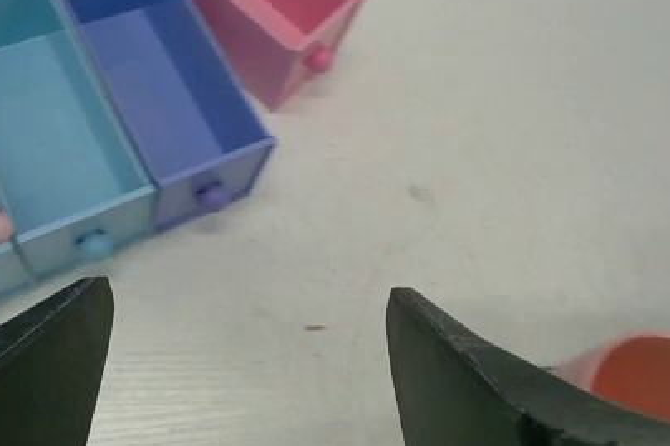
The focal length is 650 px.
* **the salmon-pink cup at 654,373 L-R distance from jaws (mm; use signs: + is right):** 188
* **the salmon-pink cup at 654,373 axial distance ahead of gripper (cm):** 6
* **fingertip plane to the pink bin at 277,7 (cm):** 35
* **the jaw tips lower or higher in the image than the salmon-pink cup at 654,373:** higher
